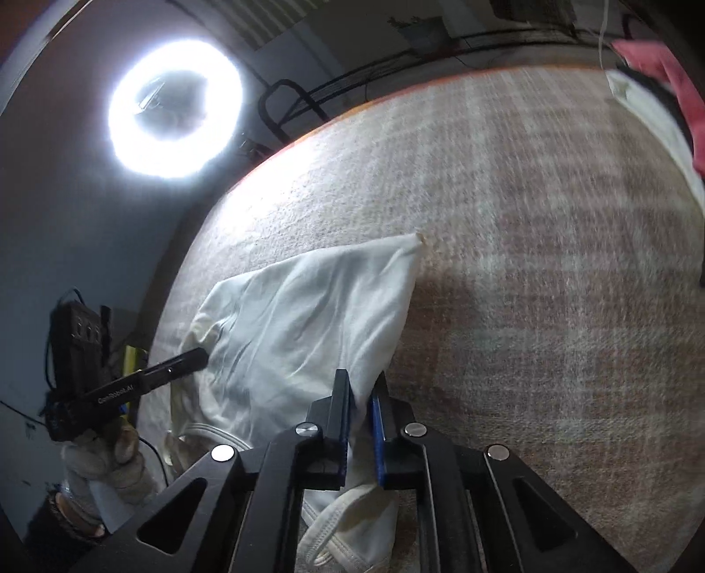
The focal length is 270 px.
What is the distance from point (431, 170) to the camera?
171mm

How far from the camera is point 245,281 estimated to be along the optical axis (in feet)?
0.70

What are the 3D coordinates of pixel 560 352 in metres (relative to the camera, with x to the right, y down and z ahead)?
(0.085, 0.020, 0.087)

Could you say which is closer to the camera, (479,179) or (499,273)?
(499,273)

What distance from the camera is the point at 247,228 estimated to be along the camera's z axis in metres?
0.30

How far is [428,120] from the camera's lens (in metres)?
0.20

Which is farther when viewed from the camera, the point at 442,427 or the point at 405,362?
the point at 405,362

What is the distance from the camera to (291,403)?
13.5cm

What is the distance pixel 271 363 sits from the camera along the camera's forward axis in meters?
0.16

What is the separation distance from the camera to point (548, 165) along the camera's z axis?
0.390ft

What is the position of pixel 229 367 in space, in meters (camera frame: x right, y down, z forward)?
(-0.091, 0.045, 0.178)

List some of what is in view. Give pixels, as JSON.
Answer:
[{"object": "ring light", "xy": [176, 108]}]

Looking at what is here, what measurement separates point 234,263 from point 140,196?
7.966ft

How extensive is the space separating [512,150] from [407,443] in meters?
0.18

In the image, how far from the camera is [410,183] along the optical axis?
0.18 metres

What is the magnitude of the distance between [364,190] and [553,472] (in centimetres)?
21.7

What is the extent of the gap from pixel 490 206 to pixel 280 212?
0.21 meters

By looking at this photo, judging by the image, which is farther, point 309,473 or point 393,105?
point 393,105
